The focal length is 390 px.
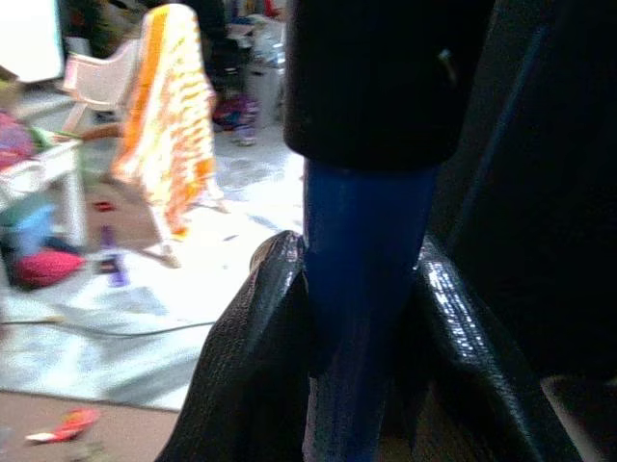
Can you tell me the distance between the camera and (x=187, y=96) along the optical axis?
1.416 meters

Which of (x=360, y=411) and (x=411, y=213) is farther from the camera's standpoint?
(x=360, y=411)

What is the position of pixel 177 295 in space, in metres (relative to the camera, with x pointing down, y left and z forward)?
(0.228, 0.440, 1.311)

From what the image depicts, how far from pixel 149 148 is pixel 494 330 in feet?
4.705

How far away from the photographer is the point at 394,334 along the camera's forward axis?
0.237 ft

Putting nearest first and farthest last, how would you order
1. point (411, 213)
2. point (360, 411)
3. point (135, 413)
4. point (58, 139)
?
1. point (411, 213)
2. point (360, 411)
3. point (135, 413)
4. point (58, 139)

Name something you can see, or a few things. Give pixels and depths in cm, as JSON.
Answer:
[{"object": "blue broom handle", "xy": [362, 290], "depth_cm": 6.4}]

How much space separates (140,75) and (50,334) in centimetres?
83.2

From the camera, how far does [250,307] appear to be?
0.064m

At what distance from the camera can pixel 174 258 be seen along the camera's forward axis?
1.428 meters

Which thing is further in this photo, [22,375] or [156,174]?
[156,174]

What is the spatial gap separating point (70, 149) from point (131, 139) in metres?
0.188

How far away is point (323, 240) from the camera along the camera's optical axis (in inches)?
2.46

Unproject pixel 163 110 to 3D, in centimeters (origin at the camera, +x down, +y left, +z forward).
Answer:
(-40.4, 50.2, 134.5)

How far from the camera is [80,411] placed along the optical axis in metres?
0.907

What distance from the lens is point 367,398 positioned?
8.3cm

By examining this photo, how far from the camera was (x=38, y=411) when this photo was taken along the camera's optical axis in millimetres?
893

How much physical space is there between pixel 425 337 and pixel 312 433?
5.0 cm
